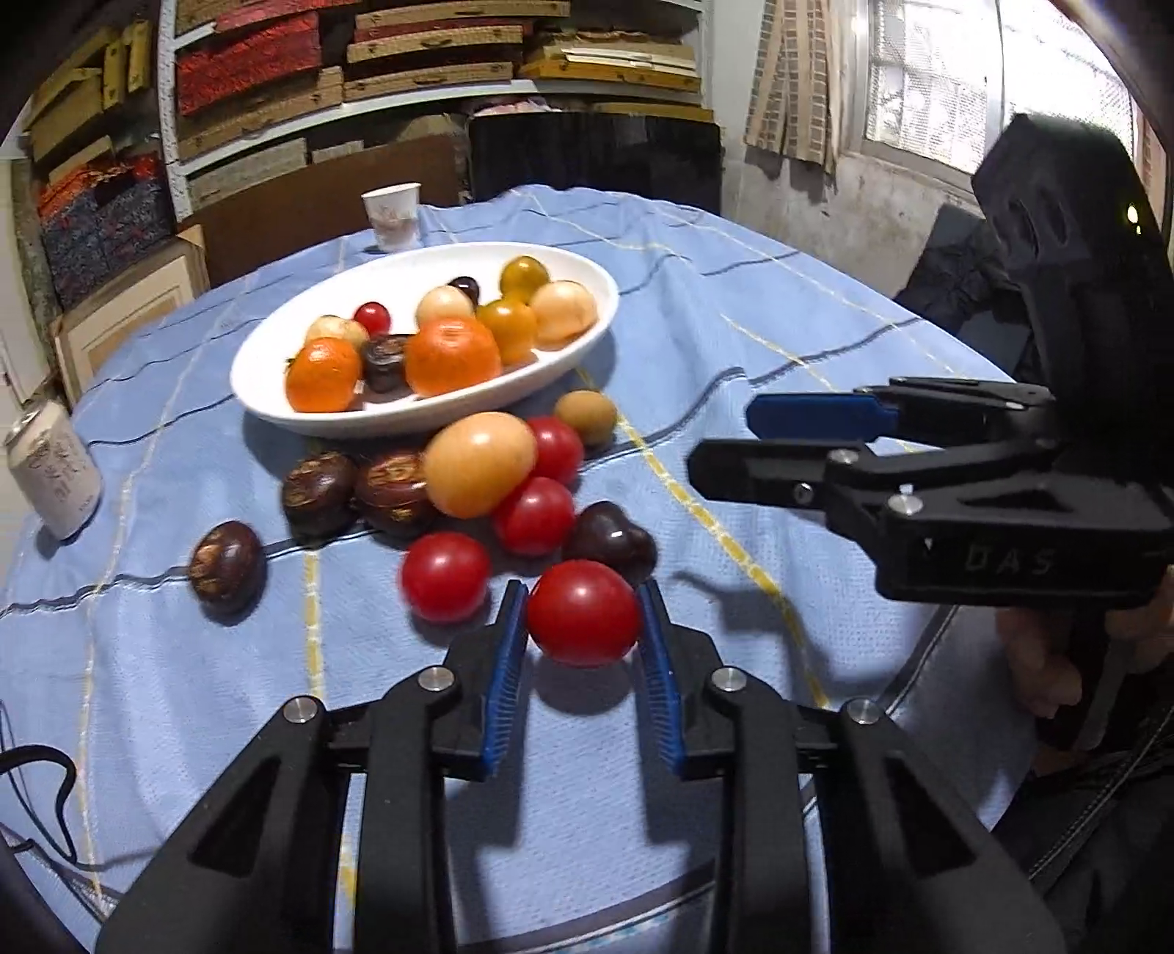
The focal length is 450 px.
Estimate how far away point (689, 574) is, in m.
0.16
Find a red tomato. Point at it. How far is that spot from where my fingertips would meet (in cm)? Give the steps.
Where the fingertips would meet: pixel (580, 601), depth ≈ 13.1 cm
Red tomato: pixel (580, 614), depth ≈ 10.5 cm
Ahead = object depth - fingertip depth = 10.5 - 13.1 = -2.6 cm
Right of the fingertips ≈ 0.0 cm
Down from the fingertips ≈ -0.4 cm
Straight-line distance = √(ahead² + right² + down²) = √((-2.6)² + 0.0² + (-0.4)²) = 2.6 cm
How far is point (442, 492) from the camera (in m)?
0.14
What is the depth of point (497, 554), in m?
0.17
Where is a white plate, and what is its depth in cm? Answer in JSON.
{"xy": [397, 279], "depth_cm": 33.8}
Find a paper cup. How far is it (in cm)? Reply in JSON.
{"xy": [393, 207], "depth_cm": 44.2}
